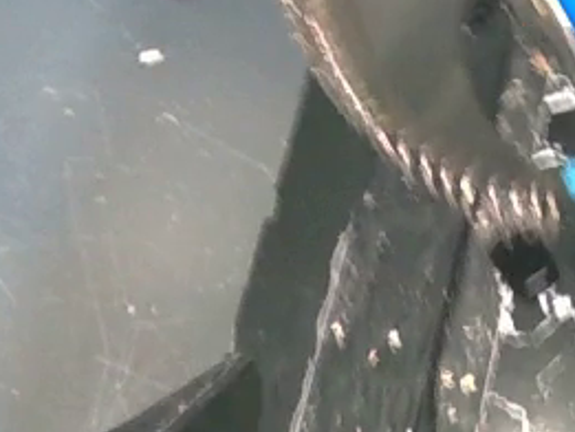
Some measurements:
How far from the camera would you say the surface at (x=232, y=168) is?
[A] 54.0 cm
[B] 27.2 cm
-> A
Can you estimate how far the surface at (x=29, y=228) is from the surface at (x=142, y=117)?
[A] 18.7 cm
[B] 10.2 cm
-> B
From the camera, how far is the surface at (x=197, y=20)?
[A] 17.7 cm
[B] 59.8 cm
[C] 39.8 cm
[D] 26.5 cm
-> B
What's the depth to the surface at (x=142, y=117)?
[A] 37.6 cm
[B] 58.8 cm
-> B
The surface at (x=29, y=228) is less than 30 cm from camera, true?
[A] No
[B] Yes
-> A
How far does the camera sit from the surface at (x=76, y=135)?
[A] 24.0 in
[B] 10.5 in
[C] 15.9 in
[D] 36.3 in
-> A
